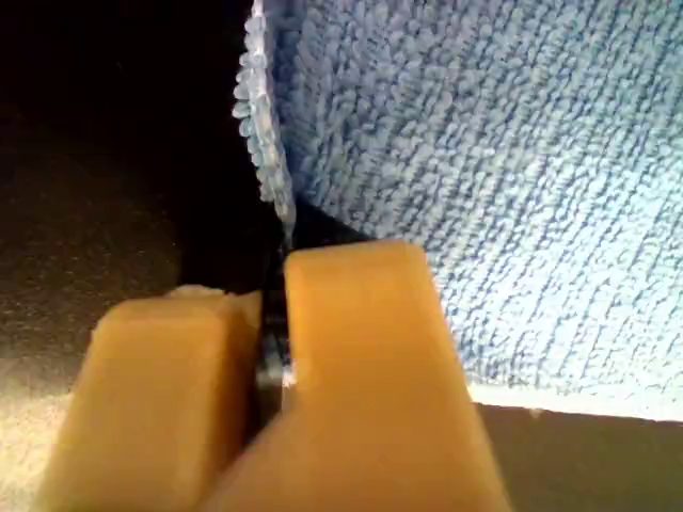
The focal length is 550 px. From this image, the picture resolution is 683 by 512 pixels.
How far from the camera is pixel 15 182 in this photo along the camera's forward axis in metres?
0.143

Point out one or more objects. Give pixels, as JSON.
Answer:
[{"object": "cloth", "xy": [480, 160]}]
